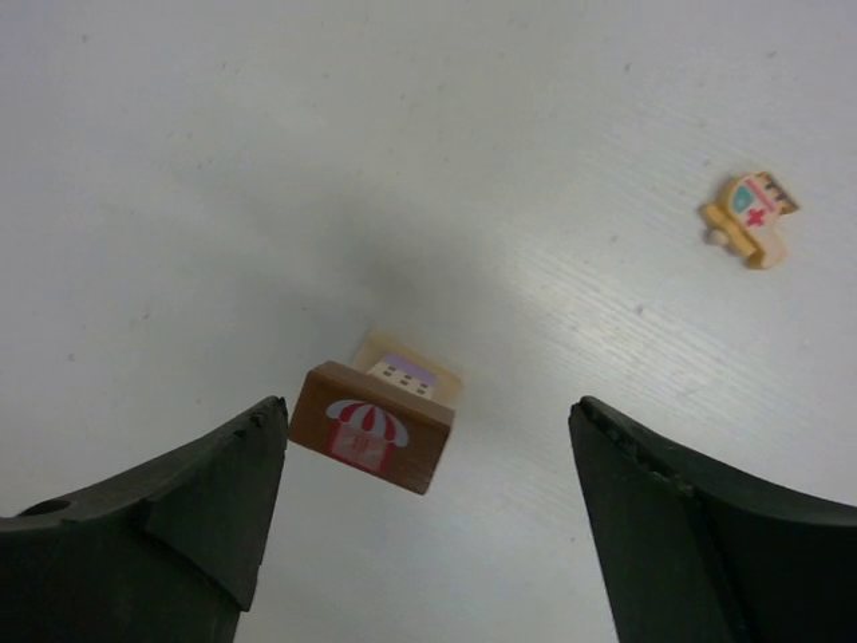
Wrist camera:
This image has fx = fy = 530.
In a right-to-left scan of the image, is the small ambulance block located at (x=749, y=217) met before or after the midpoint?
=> before
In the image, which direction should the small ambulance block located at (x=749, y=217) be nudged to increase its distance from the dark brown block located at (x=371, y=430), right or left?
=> right
